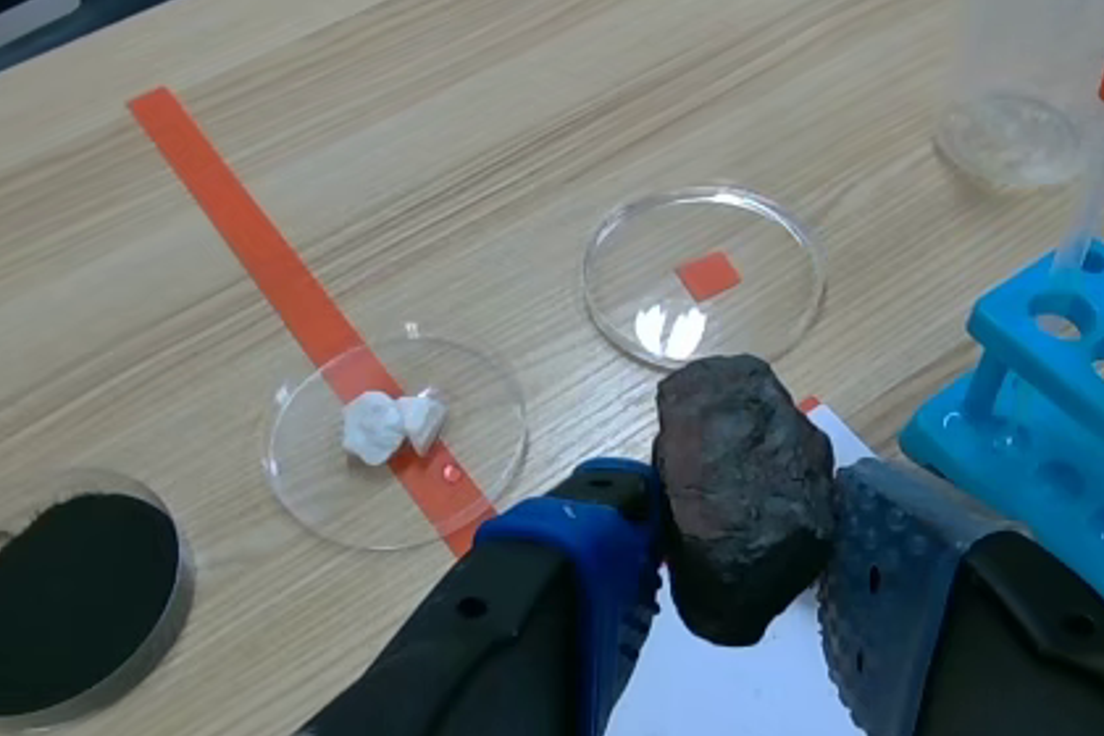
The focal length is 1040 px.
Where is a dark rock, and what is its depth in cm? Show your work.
Pixel: (742, 466)
Endpoints: (743, 356), (743, 645)
Apparent size = 645 - 356 = 289 px
True size ≈ 4.2 cm
Depth = focal length × true size / apparent size = 1040 × 4.2 / 289 = 15.1 cm
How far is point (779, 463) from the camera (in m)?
0.143
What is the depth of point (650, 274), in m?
0.397
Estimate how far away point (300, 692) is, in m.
0.313
